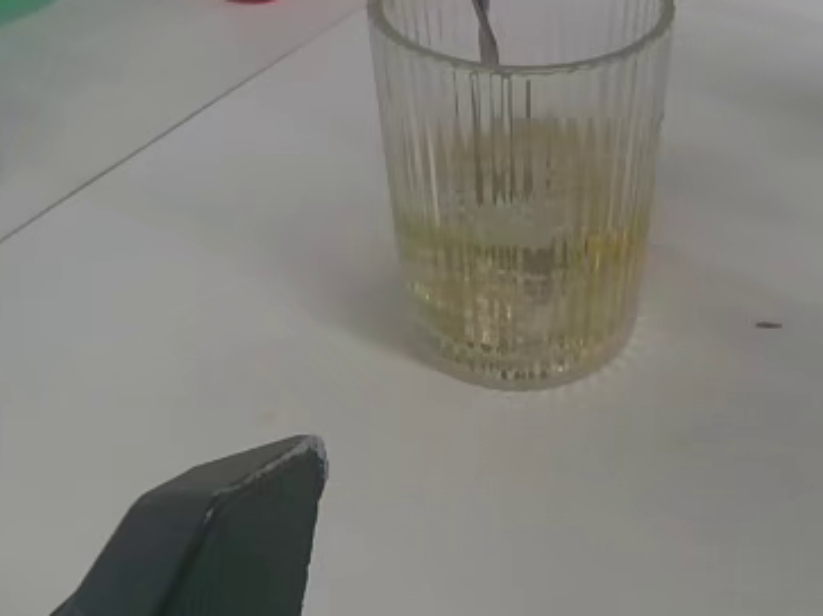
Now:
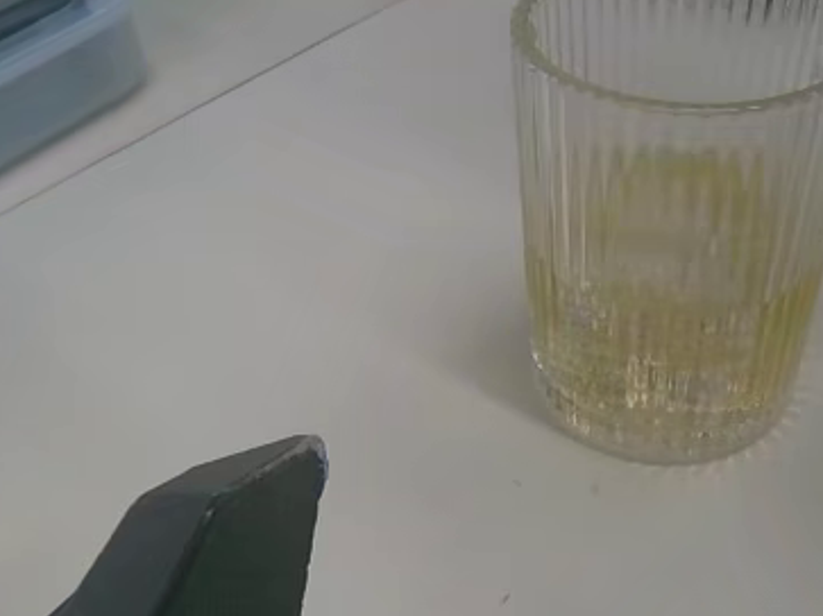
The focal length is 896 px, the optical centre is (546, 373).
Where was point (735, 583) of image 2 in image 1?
out of view
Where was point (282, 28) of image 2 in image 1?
[141, 102]
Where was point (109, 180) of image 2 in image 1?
out of view
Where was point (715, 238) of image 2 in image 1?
moved
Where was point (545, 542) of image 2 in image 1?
out of view
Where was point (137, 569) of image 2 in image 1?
on the gripper
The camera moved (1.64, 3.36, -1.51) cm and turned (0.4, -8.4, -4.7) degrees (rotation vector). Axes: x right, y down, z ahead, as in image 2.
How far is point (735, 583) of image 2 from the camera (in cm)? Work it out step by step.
In image 1: out of view, so can't triangulate
Depth by eye ≈ 18.1 cm
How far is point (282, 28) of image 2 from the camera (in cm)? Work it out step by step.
In image 1: (141, 102)
Lens distortion: small
Without the rotation = (141, 102) rotated by (-0.4, 8.4, 4.7) degrees = (312, 97)
Shift in y = 97 - 28 = 69 px
Pixels from centre = 97 - 373 = -276 px
Depth = (focal length · move down - pixels from centre · move ahead) / shift = (896 · 3.36 - (-276) · (-1.51)) / 69 = (3010.56 - 416.76) / 69 = 2593.8 / 69 = 37.6 cm
